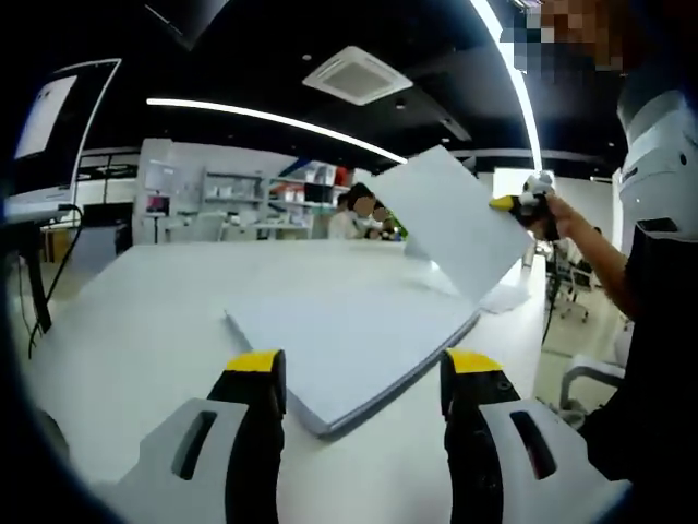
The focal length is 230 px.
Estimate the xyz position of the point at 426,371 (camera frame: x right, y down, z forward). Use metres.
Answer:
(0.063, 0.109, 0.192)

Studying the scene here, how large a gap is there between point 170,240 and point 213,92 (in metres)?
2.266

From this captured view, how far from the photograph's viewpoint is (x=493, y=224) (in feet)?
1.287

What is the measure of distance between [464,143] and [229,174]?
5.367m

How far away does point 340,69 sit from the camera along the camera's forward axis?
183.6cm

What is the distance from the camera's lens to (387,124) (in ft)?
13.293

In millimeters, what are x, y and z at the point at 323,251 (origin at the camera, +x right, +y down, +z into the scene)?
(-150, -17, 929)

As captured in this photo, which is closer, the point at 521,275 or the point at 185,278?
the point at 185,278

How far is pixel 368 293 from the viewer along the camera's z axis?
0.390 metres

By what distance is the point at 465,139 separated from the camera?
13.637 feet

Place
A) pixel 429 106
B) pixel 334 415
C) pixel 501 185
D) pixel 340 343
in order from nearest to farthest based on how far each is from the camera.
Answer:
pixel 334 415 → pixel 340 343 → pixel 429 106 → pixel 501 185

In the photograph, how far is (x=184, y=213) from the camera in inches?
152.18

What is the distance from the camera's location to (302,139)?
192.20 inches

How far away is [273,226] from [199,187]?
8.574 feet

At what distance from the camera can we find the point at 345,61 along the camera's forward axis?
1694mm

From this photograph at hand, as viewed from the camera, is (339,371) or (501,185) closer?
(339,371)

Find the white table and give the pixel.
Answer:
[131, 317]

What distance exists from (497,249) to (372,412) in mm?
370
